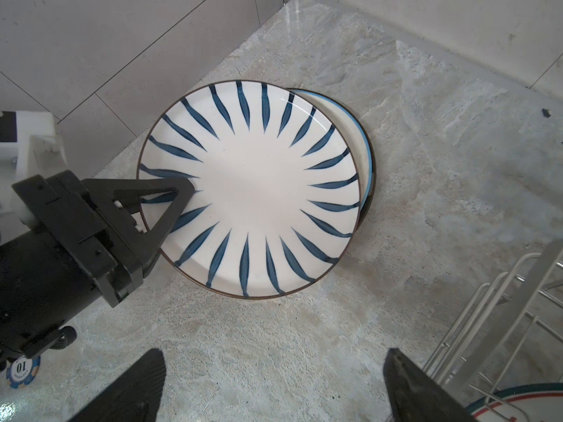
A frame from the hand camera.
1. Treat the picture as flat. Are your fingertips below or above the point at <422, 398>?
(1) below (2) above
(2)
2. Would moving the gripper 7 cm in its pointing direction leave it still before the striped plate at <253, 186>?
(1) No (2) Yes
(2)
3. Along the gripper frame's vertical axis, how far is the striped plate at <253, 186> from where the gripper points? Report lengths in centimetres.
up 1.0 cm
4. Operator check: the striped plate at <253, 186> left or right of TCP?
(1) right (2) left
(2)
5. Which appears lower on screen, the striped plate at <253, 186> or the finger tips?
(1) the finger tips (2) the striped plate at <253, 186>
(1)
